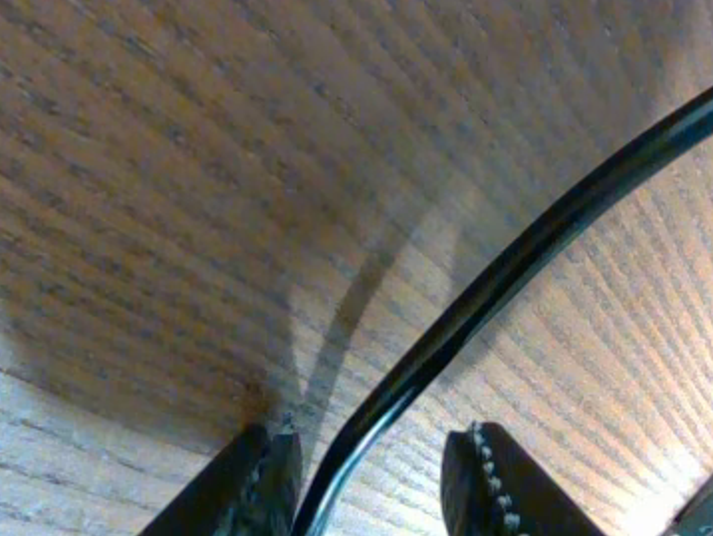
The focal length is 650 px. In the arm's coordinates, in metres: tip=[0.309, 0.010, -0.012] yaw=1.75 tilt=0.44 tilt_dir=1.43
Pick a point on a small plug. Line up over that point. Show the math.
Small plug: pixel (712, 535)
Spot straight below the gripper: (353, 449)
Offset right in the image ≈ 0.115 m
Offset up in the image ≈ -0.100 m
Image right, in the arm's axes = (cos(yaw), sin(yaw)) = (cos(1.75), sin(1.75)) = (-0.178, 0.984)
Image up, in the arm's axes = (-sin(yaw), cos(yaw)) = (-0.984, -0.178)
Move = offset right × image right + offset up × image up = 0.115 × (-0.178, 0.984) + (-0.100) × (-0.984, -0.178) = (0.078, 0.131) m
Target = tip + move = (0.309, 0.010) + (0.078, 0.131) = (0.387, 0.141) m
Length of the move = √(0.078² + 0.131²) = 0.152 m
Lined up already (within 0.02 m)? 0.152 ≥ 0.02, so no
